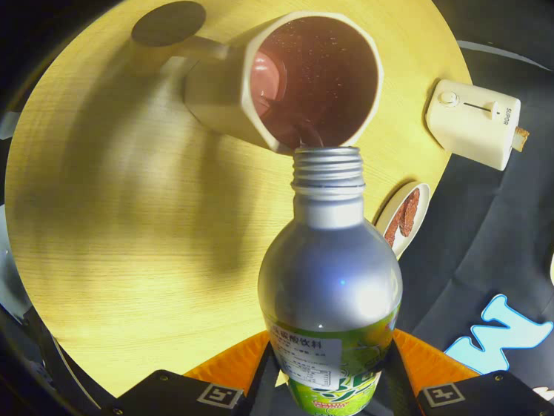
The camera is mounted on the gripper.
[request] is the round wooden table seen at (133, 203) further away than 0.32 m from cam
[reply] nope
[request] Of the cream toaster seen at (472, 123) and the small plate seen at (404, 218), which lies nearer to the camera?
[reply] The cream toaster.
[request] What's the additional depth of the cream cup seen at (296, 81) compared with the spot at (344, 235)?
[reply] Something like 0.082 m.
[request] In terms of distance to the camera, which is greater: the spot at (224, 96) or the silver metal bottle seen at (329, 270)?
[reply] Looks like the spot at (224, 96).
[request] Judge whether the spot at (444, 379) lies more than 0.04 m away from the camera.
[reply] yep
[request] Based on this photo, what's the distance between the cream cup seen at (296, 81) and the cream toaster seen at (472, 123)?
[reply] approx 0.336 m
